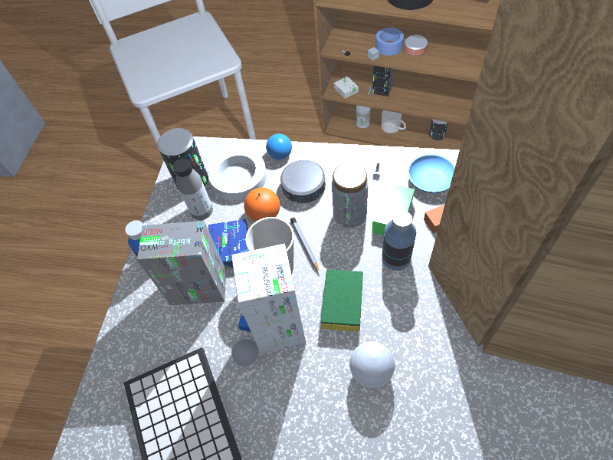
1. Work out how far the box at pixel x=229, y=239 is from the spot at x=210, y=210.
Looks like 9.1 cm.
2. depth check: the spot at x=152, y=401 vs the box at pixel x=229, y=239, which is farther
The box at pixel x=229, y=239, I'd say.
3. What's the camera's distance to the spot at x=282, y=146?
Estimated at 97.1 cm.
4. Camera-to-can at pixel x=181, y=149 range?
Close to 88.3 cm.
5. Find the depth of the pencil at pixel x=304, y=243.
Roughly 88.9 cm.
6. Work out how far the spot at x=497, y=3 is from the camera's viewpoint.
Estimated at 165.7 cm.
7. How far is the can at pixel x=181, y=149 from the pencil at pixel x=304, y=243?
About 27.6 cm.
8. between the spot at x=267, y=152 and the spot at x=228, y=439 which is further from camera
Probably the spot at x=267, y=152.
